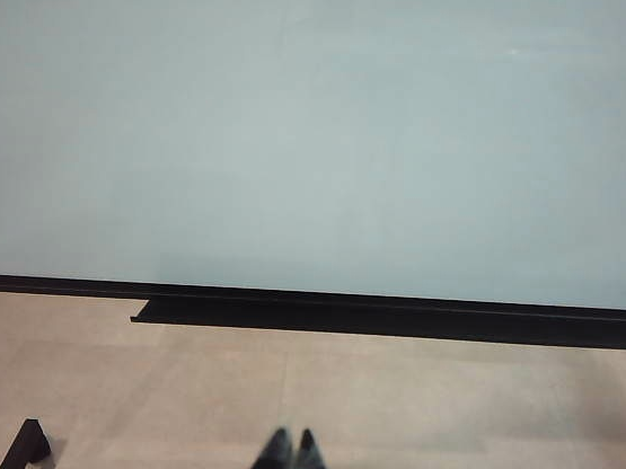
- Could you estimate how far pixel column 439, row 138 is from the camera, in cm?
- 64.8cm
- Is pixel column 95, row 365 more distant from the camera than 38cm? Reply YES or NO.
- YES
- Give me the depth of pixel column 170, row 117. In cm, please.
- 65.8cm
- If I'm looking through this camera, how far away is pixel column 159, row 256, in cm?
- 78.3cm
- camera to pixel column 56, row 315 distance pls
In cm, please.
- 79.4cm
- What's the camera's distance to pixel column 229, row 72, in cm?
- 62.1cm
